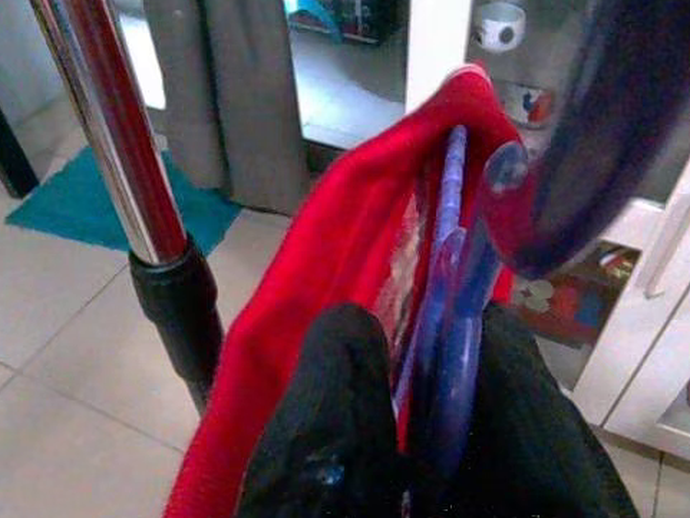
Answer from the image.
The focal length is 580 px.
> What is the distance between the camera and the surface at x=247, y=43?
Roughly 0.942 meters
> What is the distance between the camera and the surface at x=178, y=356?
Roughly 0.258 meters
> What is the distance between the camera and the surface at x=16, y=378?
Roughly 1.024 meters
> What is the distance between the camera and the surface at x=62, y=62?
Roughly 0.167 meters
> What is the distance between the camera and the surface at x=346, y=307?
Roughly 0.080 meters
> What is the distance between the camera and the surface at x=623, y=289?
Roughly 0.675 meters
